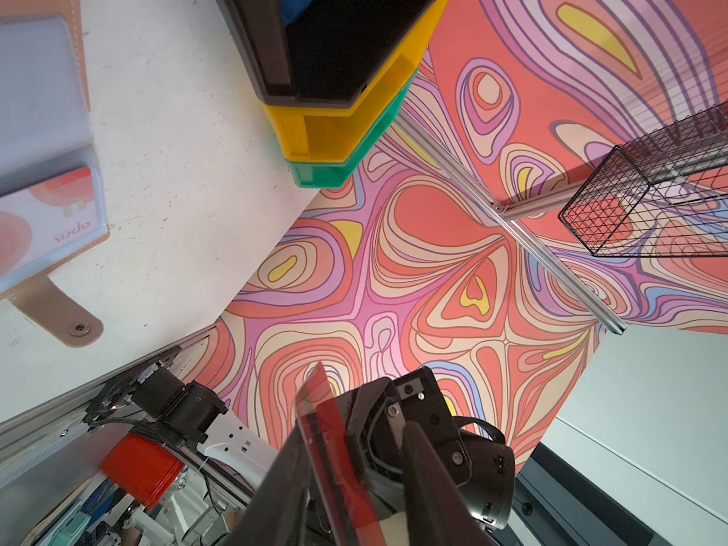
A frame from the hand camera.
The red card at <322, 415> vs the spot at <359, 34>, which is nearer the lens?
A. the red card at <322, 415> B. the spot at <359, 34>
A
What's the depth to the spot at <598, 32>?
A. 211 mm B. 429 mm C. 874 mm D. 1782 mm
B
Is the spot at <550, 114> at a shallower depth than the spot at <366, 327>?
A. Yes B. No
A
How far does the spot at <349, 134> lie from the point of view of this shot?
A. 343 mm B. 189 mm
A
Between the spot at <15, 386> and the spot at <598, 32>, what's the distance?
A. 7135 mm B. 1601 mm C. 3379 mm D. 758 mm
D
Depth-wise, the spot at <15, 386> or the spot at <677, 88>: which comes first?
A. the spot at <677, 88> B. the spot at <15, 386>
B
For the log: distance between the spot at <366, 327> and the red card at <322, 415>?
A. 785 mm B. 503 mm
A
